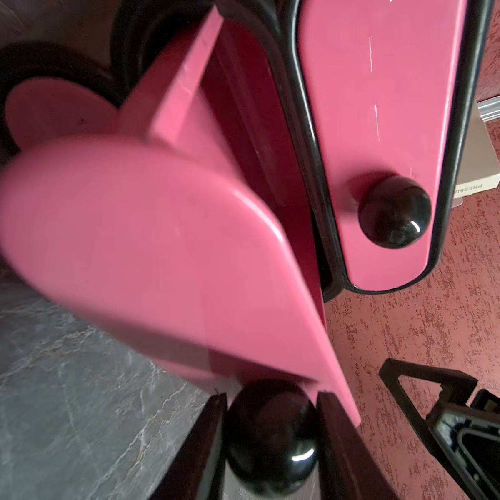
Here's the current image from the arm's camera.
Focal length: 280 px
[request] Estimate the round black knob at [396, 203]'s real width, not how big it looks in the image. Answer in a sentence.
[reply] Measured across, the round black knob at [396, 203] comes to 2.8 centimetres.
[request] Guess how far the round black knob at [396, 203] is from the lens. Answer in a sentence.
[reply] The round black knob at [396, 203] is at a depth of 11.8 centimetres.
